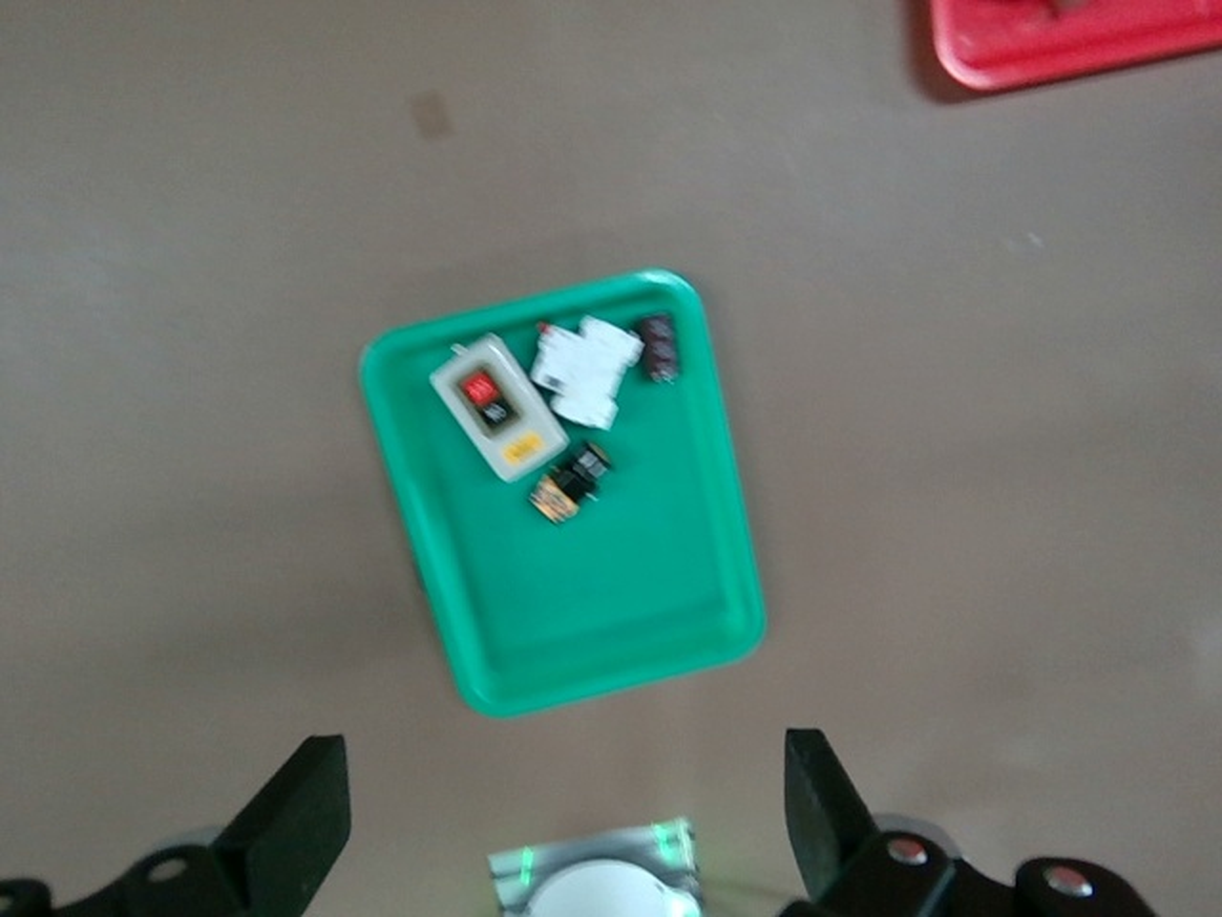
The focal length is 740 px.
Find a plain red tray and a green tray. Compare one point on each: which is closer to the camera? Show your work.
Plain red tray: pixel (995, 42), depth ≈ 55.8 cm
Green tray: pixel (634, 593), depth ≈ 63.7 cm
Comparison: 55.8 < 63.7
Closer to the camera: plain red tray
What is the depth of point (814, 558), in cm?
64.6
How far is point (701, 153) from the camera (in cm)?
56.0
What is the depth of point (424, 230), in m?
0.557
